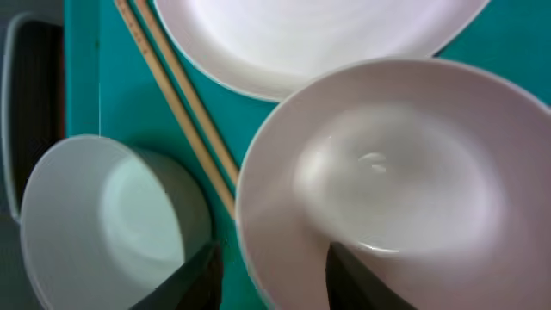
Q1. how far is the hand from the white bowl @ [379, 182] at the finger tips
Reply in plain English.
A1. The fingertips are 73 mm from the white bowl @ [379, 182].

